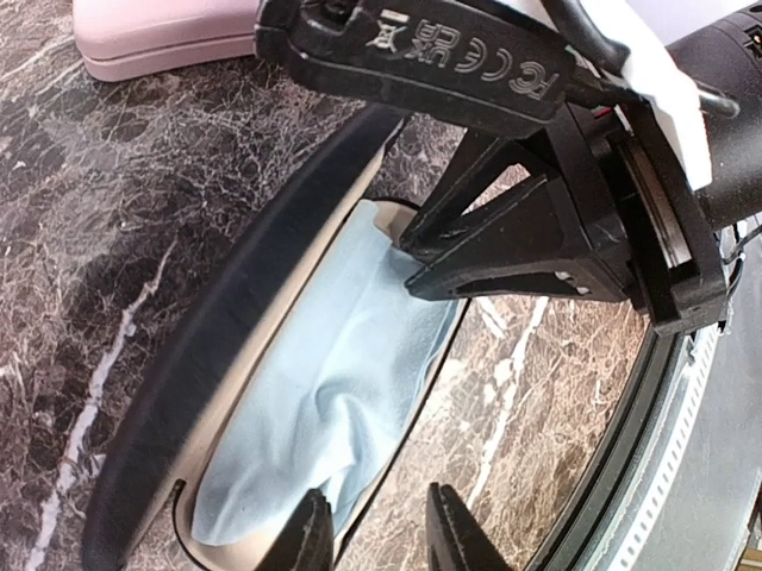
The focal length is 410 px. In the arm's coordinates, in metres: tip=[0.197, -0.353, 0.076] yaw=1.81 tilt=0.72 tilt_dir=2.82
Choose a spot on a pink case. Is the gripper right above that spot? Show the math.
Pink case: at (127, 38)
Going straight down, the gripper lands at: (321, 460)
Gap right in the picture ≈ -0.085 m
Gap up in the picture ≈ 0.151 m
Picture right, in the arm's axes = (cos(yaw), sin(yaw)) = (cos(1.81), sin(1.81)) = (-0.237, 0.972)
Picture up, in the arm's axes = (-sin(yaw), cos(yaw)) = (-0.972, -0.237)
Move = gap right × picture right + gap up × picture up = -0.085 × (-0.237, 0.972) + 0.151 × (-0.972, -0.237) = (-0.127, -0.118) m
Target = tip + move = (0.197, -0.353) + (-0.127, -0.118) = (0.070, -0.471) m
Length of the move = √((-0.127)² + (-0.118)²) = 0.173 m
Lined up (within 0.02 m)? 0.173 ≥ 0.02, so no
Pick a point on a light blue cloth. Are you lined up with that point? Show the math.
Light blue cloth: at (322, 416)
Going straight down, the gripper lands at: (321, 460)
Gap right in the picture ≈ 0.002 m
Gap up in the picture ≈ 0.016 m
Picture right, in the arm's axes = (cos(yaw), sin(yaw)) = (cos(1.81), sin(1.81)) = (-0.237, 0.972)
Picture up, in the arm's axes = (-sin(yaw), cos(yaw)) = (-0.972, -0.237)
Move = gap right × picture right + gap up × picture up = 0.002 × (-0.237, 0.972) + 0.016 × (-0.972, -0.237) = (-0.016, -0.002) m
Target = tip + move = (0.197, -0.353) + (-0.016, -0.002) = (0.181, -0.355) m
Length of the move = √((-0.016)² + (-0.002)²) = 0.016 m
Lined up (within 0.02 m)? 0.016 < 0.02, so yes
